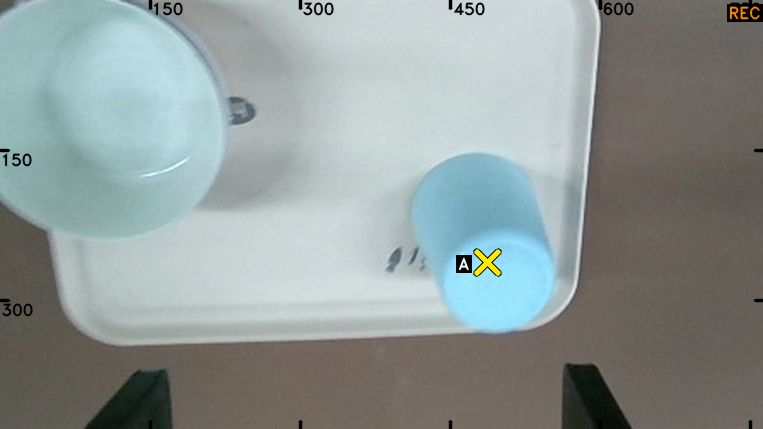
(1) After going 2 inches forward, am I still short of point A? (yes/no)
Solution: yes
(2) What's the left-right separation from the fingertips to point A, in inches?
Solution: 1.8 inches right, more or less.
